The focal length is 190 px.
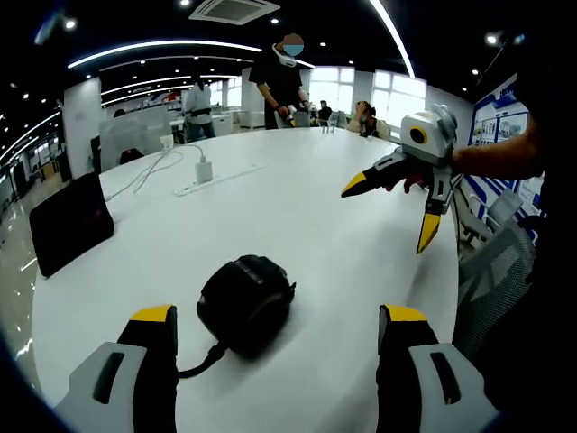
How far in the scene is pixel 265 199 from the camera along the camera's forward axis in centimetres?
41.4

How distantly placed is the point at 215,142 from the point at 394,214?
91.4 cm

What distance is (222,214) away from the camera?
1.170ft

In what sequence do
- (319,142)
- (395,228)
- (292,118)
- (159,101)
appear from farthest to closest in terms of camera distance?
(159,101) > (292,118) > (319,142) > (395,228)

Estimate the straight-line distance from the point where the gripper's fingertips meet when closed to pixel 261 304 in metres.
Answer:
0.026

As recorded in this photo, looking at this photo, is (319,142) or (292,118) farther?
(292,118)

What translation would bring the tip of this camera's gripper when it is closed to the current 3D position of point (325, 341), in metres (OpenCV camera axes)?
(0.041, 0.073, 0.058)

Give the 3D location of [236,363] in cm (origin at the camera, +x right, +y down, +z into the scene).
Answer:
(-4.7, 14.3, 14.7)

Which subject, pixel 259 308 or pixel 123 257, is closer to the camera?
pixel 259 308

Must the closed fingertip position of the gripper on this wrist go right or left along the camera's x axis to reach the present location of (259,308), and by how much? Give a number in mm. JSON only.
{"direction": "left", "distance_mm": 22}

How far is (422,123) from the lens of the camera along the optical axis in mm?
166

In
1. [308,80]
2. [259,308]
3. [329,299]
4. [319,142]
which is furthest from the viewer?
[308,80]

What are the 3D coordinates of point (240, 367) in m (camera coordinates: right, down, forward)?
(-0.043, 0.146, 0.144)

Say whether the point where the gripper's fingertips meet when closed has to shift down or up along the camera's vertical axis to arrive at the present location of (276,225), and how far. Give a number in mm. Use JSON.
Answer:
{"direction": "up", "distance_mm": 49}

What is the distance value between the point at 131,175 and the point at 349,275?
2.519 ft

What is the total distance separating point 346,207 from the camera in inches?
16.15

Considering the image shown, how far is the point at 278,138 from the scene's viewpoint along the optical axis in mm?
1031

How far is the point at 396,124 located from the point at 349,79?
2106 mm

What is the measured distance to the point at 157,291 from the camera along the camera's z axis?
0.201m

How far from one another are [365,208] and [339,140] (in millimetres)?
951

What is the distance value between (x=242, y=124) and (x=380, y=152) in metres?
5.777

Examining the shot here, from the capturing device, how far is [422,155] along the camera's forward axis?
20.2 cm

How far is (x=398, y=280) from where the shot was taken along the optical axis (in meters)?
0.242

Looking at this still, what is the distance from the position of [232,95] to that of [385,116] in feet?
17.055

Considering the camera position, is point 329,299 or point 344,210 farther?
point 344,210

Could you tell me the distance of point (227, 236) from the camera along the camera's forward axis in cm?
30.5

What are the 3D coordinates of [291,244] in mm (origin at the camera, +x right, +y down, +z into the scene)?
(12, 39, 299)
